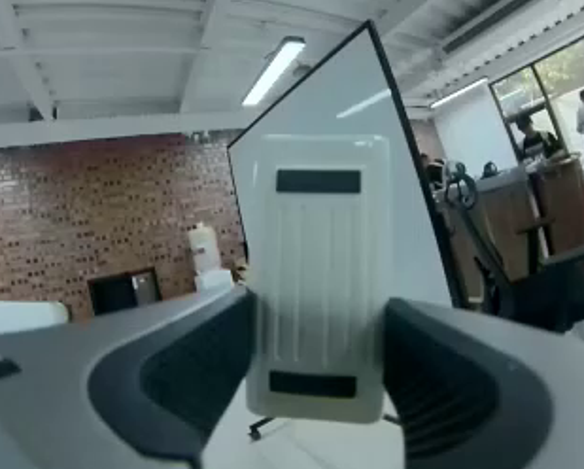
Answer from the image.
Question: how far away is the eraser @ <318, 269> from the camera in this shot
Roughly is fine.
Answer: Around 11cm.

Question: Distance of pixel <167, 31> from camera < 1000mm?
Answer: no

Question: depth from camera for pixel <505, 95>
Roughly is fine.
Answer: Maybe 399cm.

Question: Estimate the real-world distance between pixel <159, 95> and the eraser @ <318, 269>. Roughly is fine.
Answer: Somewhere around 368cm.

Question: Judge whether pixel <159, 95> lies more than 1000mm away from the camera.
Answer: yes

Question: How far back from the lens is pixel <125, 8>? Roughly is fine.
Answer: Somewhere near 152cm.

